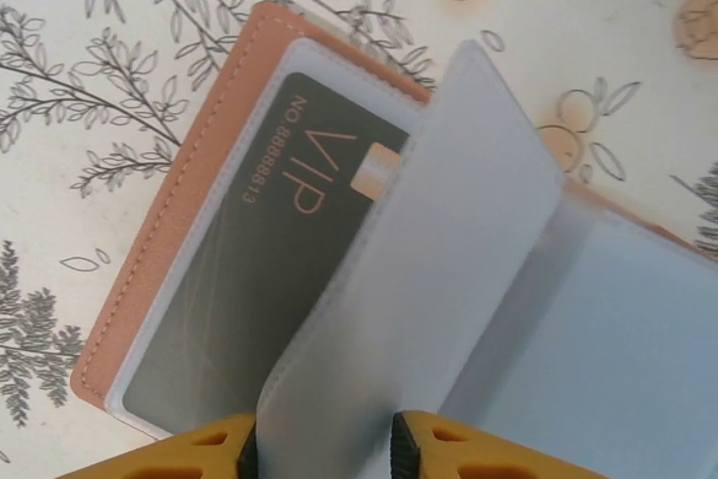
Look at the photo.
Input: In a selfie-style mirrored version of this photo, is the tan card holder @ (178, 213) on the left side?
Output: no
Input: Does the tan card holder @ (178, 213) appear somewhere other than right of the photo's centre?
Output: yes
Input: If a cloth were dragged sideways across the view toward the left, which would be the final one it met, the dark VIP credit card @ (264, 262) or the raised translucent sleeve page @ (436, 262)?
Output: the dark VIP credit card
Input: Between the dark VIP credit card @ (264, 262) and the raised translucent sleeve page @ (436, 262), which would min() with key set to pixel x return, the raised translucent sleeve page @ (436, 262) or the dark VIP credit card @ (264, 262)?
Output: the dark VIP credit card
